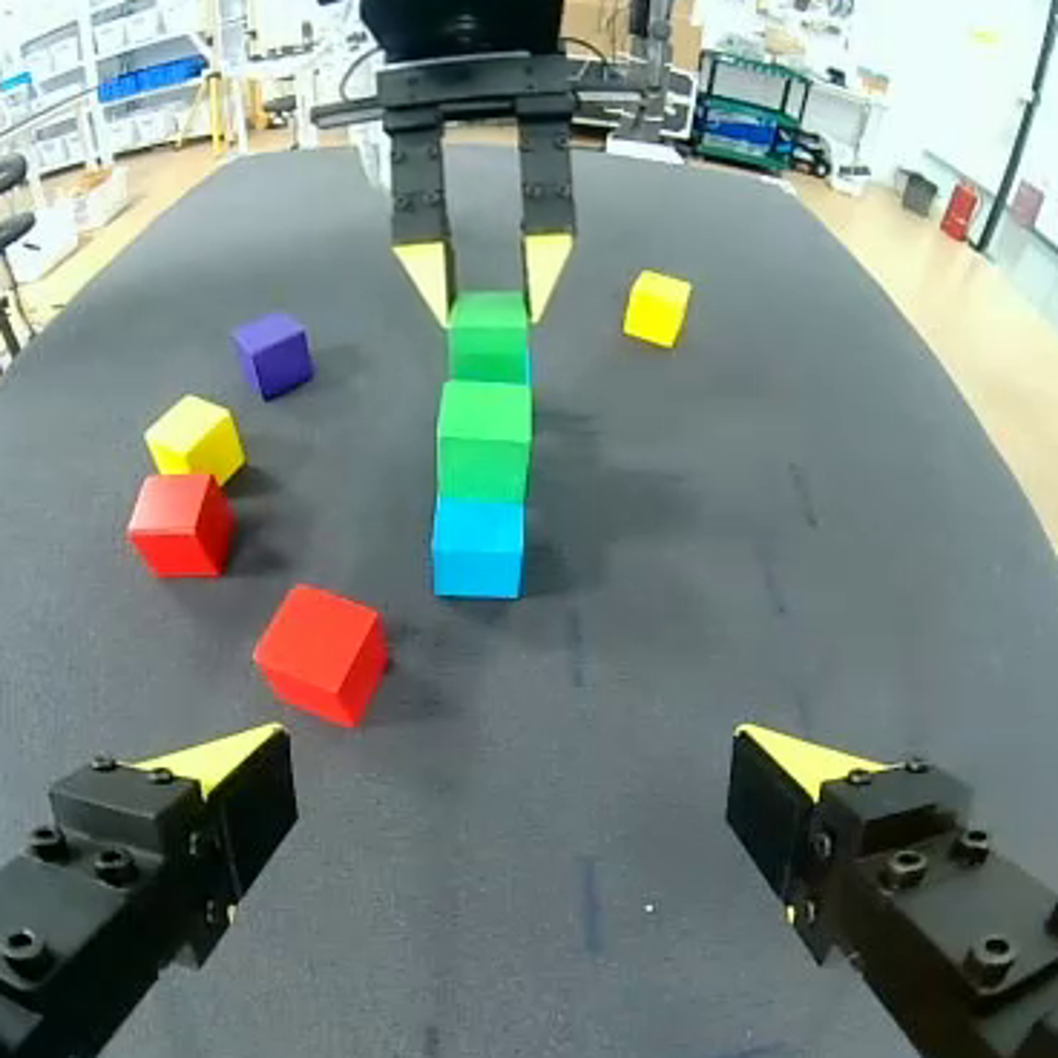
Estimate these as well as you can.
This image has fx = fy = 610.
Query: Compared with the red cube at (179, 527), which side edge of the frame is the green cube at (487, 421) closer to, right or left? Return JSON.
Result: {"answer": "right"}
Query: One person says the green cube at (487, 421) is left of the purple cube at (274, 349) in the camera view; another says right. Which word did the correct person use: right or left? Return JSON.
Result: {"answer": "right"}
